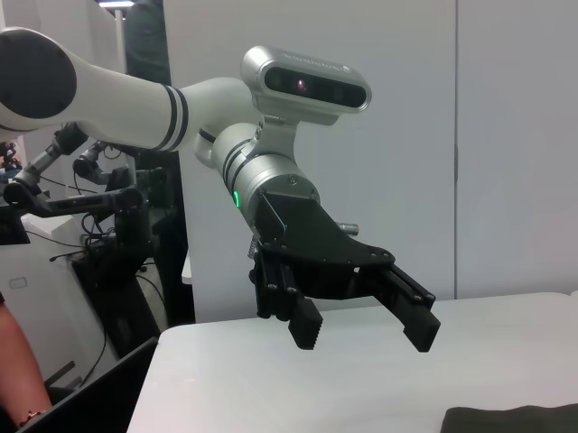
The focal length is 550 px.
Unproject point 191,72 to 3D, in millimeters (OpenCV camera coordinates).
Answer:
(-135, -194, 729)

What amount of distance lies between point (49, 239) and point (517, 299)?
1.422m

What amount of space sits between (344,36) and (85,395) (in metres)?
0.551

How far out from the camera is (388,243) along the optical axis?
81.8cm

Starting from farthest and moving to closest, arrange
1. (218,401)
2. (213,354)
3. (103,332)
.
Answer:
(103,332), (213,354), (218,401)

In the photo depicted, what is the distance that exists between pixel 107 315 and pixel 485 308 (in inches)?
54.19

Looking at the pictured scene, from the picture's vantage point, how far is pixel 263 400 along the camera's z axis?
1.913ft

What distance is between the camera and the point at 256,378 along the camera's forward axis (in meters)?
0.629

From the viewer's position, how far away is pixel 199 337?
0.755 meters

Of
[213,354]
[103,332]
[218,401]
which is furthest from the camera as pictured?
[103,332]

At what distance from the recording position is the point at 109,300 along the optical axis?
181.3 centimetres

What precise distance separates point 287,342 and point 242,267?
0.151m

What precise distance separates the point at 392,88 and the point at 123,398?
54.0cm

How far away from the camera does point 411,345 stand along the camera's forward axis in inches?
26.92

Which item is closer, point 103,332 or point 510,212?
point 510,212

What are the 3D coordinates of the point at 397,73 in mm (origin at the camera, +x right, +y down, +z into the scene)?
(142, -199, 752)

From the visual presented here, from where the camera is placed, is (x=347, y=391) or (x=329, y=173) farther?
(x=329, y=173)

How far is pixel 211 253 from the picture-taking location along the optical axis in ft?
2.665

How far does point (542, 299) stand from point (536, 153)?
214 mm

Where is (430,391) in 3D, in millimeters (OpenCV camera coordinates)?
(142, 182, 576)

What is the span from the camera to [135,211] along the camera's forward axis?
1.616 metres

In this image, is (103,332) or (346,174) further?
(103,332)

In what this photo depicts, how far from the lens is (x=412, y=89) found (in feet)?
2.489
